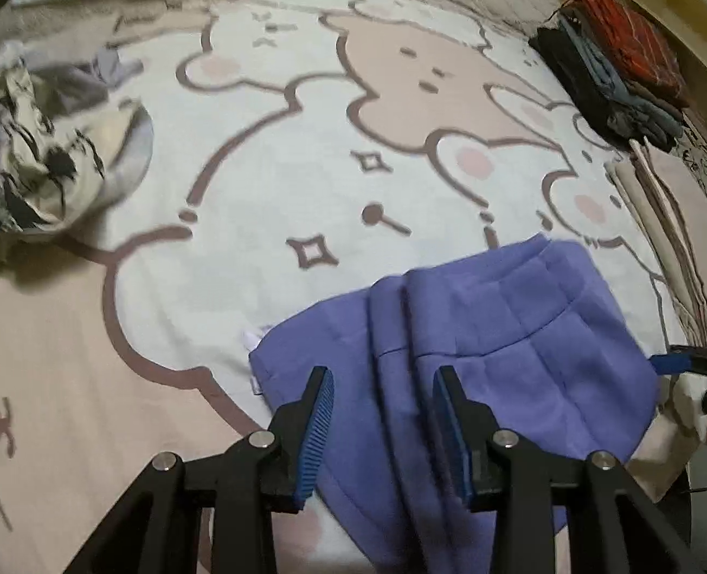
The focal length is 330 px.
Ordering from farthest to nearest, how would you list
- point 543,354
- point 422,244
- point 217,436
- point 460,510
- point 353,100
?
point 353,100
point 422,244
point 543,354
point 217,436
point 460,510

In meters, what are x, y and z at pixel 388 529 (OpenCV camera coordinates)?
(0.015, 0.126, 0.139)

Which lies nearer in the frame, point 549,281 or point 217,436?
point 217,436

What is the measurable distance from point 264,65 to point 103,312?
290 mm

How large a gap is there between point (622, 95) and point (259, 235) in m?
0.612

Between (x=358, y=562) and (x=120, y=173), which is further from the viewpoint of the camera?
(x=120, y=173)

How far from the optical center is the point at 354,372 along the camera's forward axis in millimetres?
170

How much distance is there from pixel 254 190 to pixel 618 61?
615mm

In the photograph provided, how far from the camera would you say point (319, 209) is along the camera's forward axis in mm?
231

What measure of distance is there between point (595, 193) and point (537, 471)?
433 millimetres

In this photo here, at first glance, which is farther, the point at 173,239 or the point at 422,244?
the point at 422,244

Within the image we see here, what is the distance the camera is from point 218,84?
26.9 cm

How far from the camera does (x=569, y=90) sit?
0.479 metres

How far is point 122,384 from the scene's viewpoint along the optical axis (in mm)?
148

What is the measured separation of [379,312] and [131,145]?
24.0 cm

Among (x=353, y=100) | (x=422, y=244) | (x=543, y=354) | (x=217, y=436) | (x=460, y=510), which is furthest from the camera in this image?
(x=353, y=100)

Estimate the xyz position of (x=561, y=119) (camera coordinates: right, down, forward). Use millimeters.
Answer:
(328, -274, 410)

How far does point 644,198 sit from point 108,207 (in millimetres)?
630

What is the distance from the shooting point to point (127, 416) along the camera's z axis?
0.140 metres

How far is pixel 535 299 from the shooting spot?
0.196m

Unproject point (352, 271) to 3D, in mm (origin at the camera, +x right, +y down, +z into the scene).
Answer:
(-1, -10, 216)

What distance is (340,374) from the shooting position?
0.169 m

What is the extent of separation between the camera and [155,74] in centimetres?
26.0
